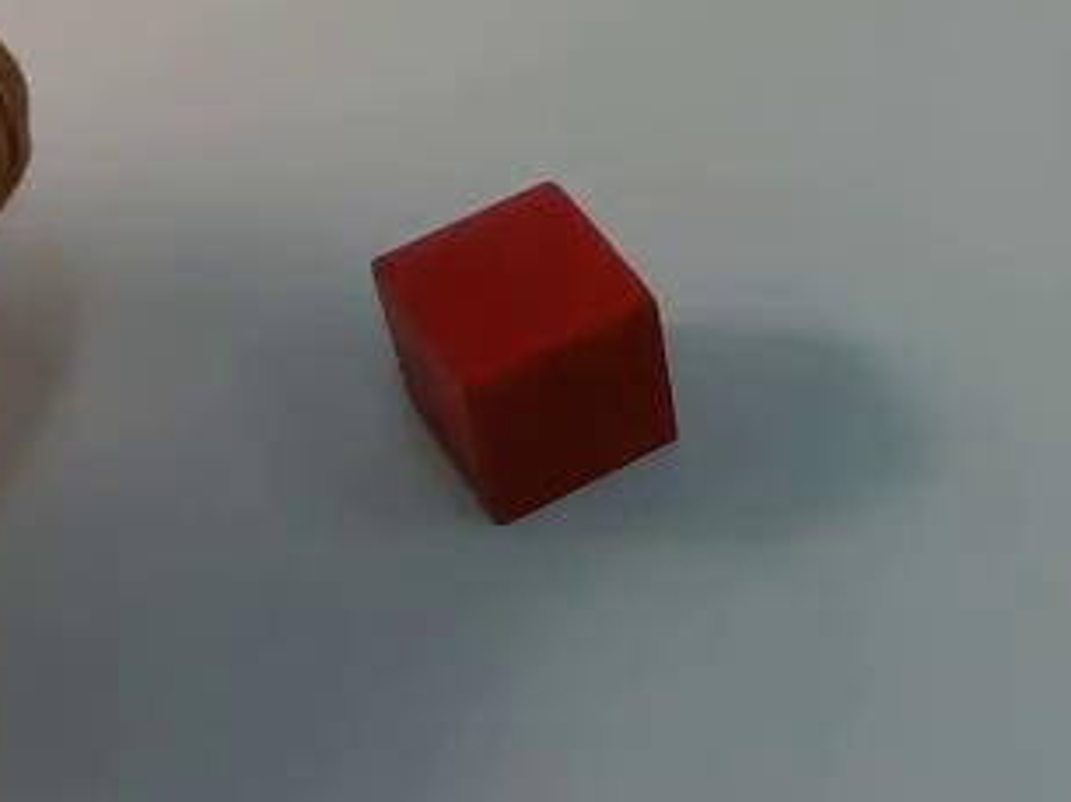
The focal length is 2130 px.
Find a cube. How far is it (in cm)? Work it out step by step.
Location: (530, 344)
Opposite edges: (469, 220), (598, 477)
Size in the image = √((598 - 469)² + (477 - 220)²) = 288 px
Physical size ≈ 6.7 cm
Depth = focal length · physical size / size in the image = 2130 · 6.7 / 288 = 49.6 cm
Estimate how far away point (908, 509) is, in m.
0.498
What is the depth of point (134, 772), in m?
0.464
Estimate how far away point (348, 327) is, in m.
0.550
